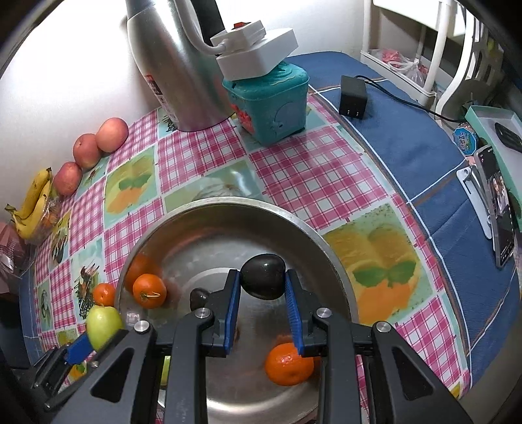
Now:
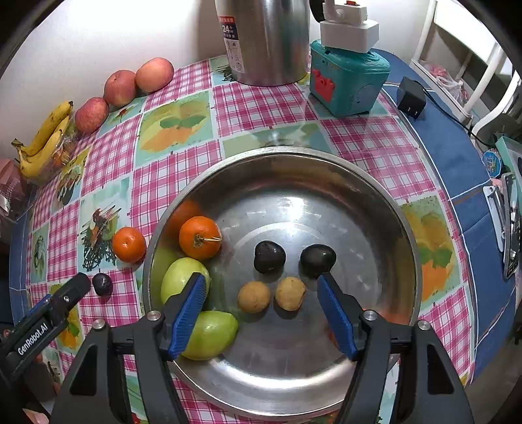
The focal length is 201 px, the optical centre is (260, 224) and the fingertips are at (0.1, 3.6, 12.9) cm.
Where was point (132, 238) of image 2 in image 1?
[106, 292]
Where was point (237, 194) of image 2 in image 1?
[178, 246]
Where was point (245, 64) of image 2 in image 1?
[176, 113]
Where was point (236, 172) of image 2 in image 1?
[171, 228]
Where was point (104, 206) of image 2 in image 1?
[87, 264]
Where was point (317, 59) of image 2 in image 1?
[229, 95]
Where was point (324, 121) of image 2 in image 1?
[253, 155]
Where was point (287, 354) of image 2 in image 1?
[236, 383]
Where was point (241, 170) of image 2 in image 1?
[175, 226]
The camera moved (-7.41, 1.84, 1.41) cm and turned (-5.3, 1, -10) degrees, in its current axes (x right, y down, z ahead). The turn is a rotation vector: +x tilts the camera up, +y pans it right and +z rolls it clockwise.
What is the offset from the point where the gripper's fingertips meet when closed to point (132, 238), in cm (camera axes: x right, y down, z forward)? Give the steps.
In image 1: (106, 292)
Lens distortion: too large to triangulate
Depth by eye ≈ 16.4 cm
Right of the camera ≈ -12.2 cm
Down from the camera ≈ 1.3 cm
From the fingertips = (right, down, depth) - fingertips = (-12.2, 1.3, 16.4) - (0.1, 3.6, 12.9) = (-12.3, -2.3, 3.5) cm
Would the fingertips close on that exact spot? no
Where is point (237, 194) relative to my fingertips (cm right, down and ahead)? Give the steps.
In image 1: (178, 246)
Lens distortion: too large to triangulate
Depth by eye ≈ 18.3 cm
Right of the camera = (x - centre x) × depth / focal length = (237 - 260) × 18.3 / 201 = -2.1 cm
Down from the camera = (y - centre y) × depth / focal length = (194 - 224) × 18.3 / 201 = -2.7 cm
From the fingertips = (right, down, depth) - fingertips = (-2.1, -2.7, 18.3) - (0.1, 3.6, 12.9) = (-2.2, -6.3, 5.4) cm
Would the fingertips close on that exact spot? no
